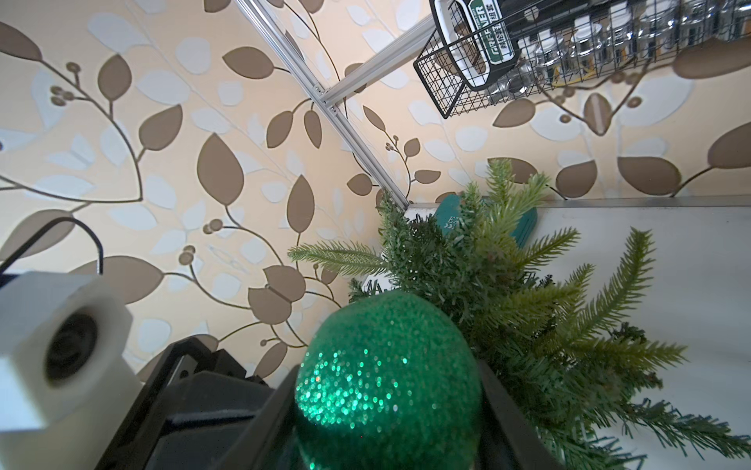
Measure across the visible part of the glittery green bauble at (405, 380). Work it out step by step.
True size ≈ 5.1 cm
Edges: (297, 380), (479, 380)
Size in pixels = 479 − 297 = 182 px
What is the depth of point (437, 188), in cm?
79.3
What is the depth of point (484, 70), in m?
0.325
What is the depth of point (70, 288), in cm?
9.2
